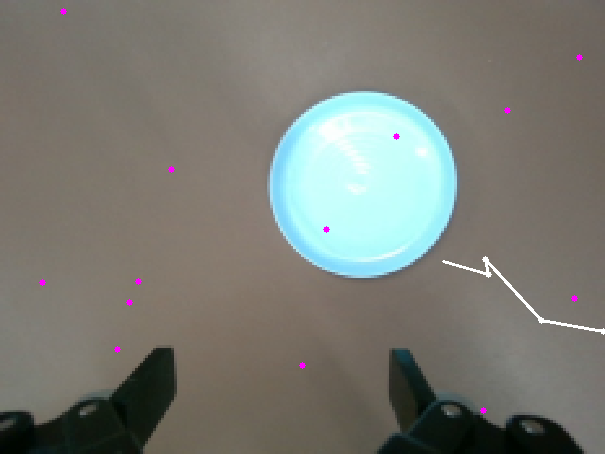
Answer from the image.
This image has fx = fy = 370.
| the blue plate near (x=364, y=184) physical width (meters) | 0.187 |
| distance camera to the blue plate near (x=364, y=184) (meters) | 0.380 |
